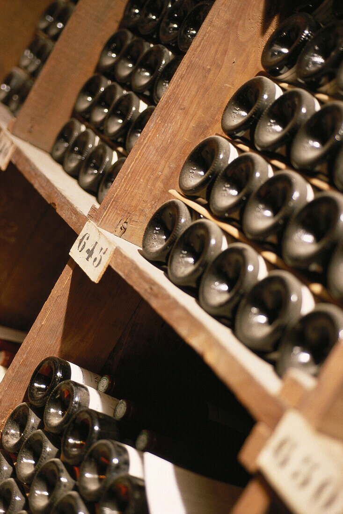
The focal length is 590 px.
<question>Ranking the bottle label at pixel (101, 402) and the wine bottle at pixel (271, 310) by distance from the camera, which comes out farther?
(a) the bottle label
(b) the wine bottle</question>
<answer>(a) the bottle label</answer>
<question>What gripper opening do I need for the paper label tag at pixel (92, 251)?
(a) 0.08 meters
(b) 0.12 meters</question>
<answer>(a) 0.08 meters</answer>
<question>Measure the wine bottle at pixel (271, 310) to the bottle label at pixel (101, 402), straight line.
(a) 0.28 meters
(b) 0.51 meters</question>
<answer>(a) 0.28 meters</answer>
